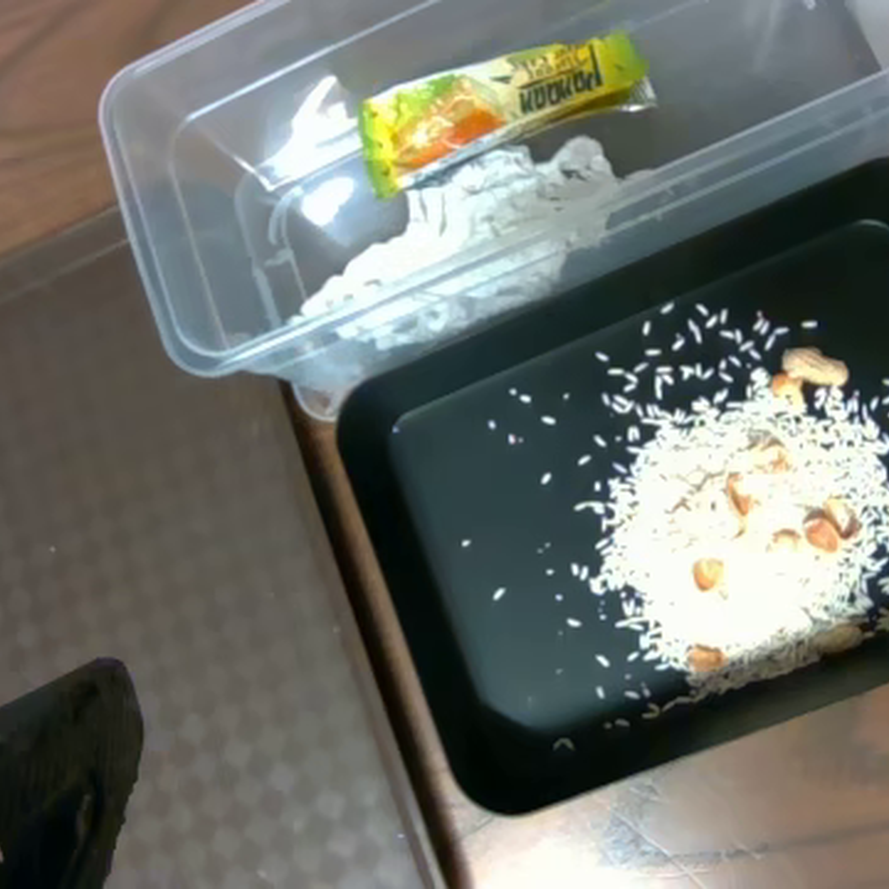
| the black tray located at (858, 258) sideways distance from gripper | 146 mm to the right |
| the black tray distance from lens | 354 mm |
